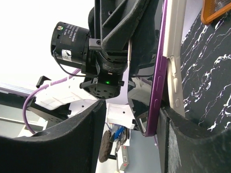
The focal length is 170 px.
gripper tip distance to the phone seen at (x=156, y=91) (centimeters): 4.1
